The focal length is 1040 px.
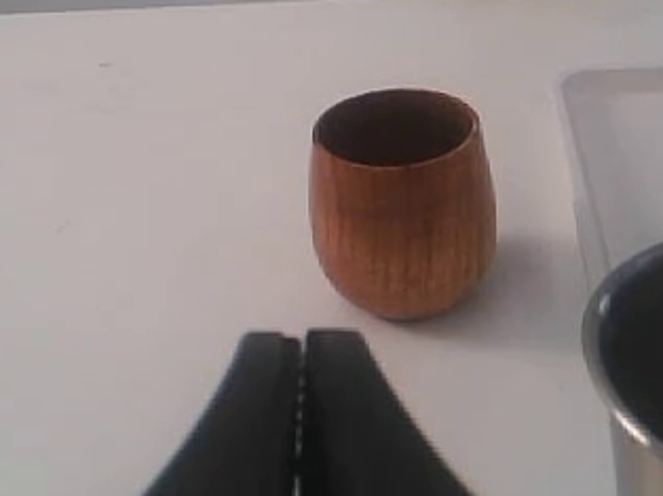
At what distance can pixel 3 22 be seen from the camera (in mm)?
746

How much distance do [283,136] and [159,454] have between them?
0.754 feet

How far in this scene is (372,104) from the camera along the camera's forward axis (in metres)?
0.43

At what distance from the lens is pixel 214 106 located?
602mm

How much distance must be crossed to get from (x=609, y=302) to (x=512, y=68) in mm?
373

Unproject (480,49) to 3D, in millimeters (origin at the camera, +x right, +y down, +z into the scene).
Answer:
(92, -122, 634)

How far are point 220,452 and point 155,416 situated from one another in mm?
312

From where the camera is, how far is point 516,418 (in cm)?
37.9

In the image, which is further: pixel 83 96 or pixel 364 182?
pixel 83 96

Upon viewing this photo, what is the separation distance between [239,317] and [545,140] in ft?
0.64

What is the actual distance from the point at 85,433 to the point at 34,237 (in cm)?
14.1

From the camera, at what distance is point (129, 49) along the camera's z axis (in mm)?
680

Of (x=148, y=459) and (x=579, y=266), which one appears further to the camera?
(x=579, y=266)

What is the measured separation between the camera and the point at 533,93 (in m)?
0.58

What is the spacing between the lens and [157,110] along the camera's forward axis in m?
0.60

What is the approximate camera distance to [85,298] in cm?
45.5

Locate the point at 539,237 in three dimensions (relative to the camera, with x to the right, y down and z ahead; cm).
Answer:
(9.1, -0.5, 46.6)

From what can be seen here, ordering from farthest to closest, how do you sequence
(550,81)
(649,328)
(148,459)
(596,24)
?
(596,24) > (550,81) > (148,459) > (649,328)

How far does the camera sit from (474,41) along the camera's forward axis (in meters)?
0.65

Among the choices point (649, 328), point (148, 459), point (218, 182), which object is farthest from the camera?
point (218, 182)

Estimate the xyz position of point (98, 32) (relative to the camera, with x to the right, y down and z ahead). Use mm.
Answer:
(-164, -150, 710)

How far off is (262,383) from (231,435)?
11 mm

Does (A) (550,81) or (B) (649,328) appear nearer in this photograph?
(B) (649,328)
